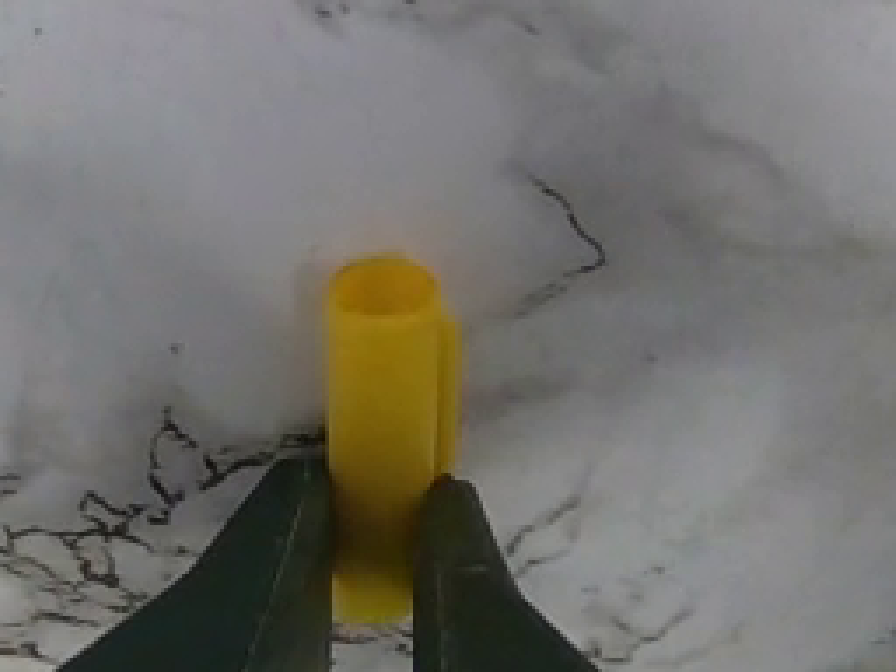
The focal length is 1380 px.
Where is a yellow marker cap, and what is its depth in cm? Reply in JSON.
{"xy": [393, 337], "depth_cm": 13.1}
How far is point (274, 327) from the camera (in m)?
0.14
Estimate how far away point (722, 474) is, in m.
0.17
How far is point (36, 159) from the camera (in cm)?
11.8
